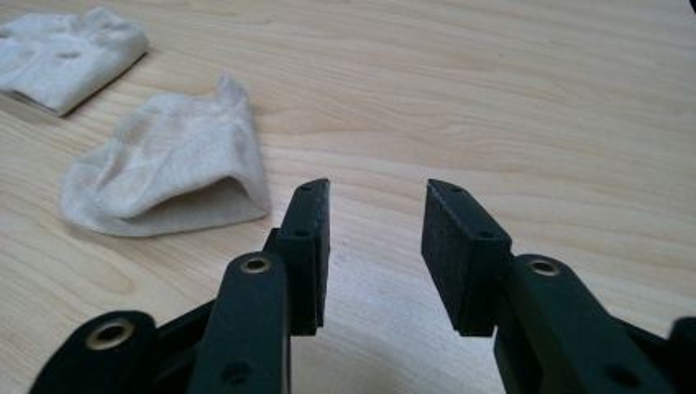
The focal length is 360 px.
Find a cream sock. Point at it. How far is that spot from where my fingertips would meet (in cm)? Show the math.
Where the fingertips would meet: pixel (375, 217), depth ≈ 11.2 cm
Cream sock: pixel (173, 179), depth ≈ 15.1 cm
Ahead = object depth − fingertip depth = 15.1 − 11.2 = 3.9 cm
Right of the fingertips ≈ -8.3 cm
Down from the fingertips ≈ -1.4 cm
Distance = √(ahead² + right² + down²) = √(3.9² + (-8.3)² + (-1.4)²) = 9.3 cm
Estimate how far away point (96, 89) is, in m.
0.22
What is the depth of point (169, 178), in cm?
15.3
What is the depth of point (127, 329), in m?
0.06
